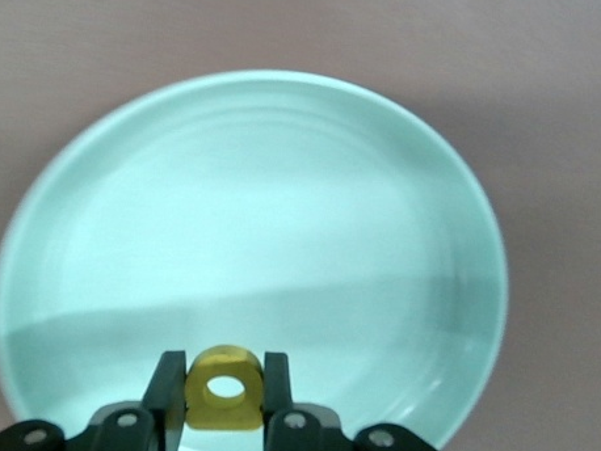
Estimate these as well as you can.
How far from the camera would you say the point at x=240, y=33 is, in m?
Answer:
0.187 meters
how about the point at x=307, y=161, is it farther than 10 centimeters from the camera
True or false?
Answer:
True
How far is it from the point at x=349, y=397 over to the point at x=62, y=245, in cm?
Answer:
14.4 centimeters
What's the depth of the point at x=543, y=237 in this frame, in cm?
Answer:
24.0 centimeters
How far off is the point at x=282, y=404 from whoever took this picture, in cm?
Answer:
13.0 centimeters
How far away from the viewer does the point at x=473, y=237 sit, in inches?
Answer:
8.3 inches
